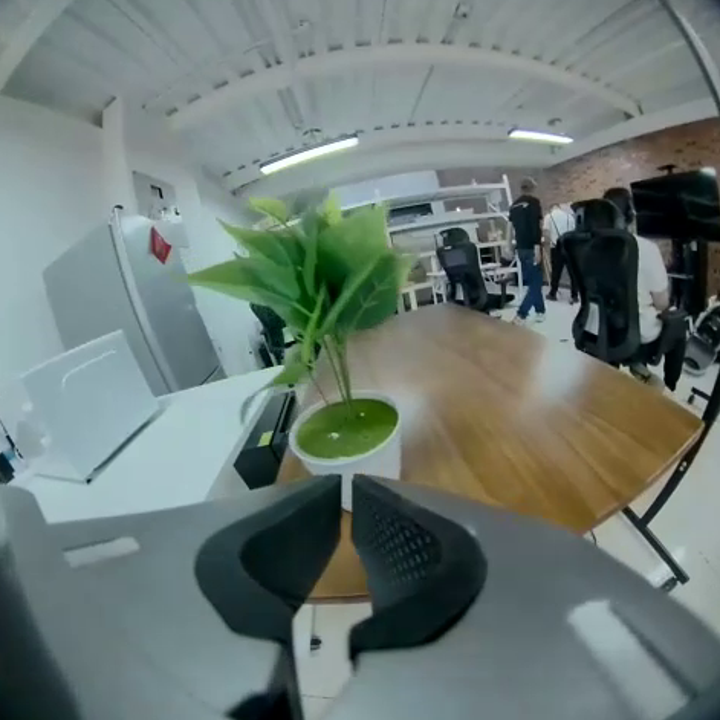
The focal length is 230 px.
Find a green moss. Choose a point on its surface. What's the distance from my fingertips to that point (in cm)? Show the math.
Where the fingertips would meet: pixel (334, 464), depth ≈ 10.7 cm
Green moss: pixel (332, 433), depth ≈ 20.9 cm
Forward = object depth - fingertip depth = 20.9 - 10.7 = 10.2 cm
Right of the fingertips ≈ -0.8 cm
Down from the fingertips ≈ 2.0 cm
Total distance = sqrt(forward^2 + right^2 + down^2) = sqrt(10.2^2 + (-0.8)^2 + 2.0^2) = 10.4 cm
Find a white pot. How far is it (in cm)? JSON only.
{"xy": [382, 460], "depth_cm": 18.2}
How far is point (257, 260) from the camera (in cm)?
16.3
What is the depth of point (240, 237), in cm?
16.0
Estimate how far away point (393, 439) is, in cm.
18.8
